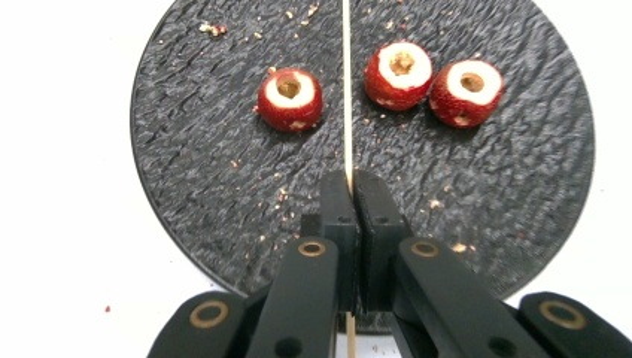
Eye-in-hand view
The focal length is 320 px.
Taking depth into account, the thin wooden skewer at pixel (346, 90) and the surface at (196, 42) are 78 mm apart.
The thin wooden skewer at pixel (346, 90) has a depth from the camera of 161 mm.
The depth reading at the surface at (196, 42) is 159 mm.
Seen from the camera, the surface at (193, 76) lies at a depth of 154 mm.
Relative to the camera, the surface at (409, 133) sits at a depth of 156 mm.
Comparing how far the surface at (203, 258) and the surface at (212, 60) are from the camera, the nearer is the surface at (203, 258).
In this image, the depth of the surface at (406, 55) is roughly 150 mm.
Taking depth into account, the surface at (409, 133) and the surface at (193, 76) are 107 mm apart.
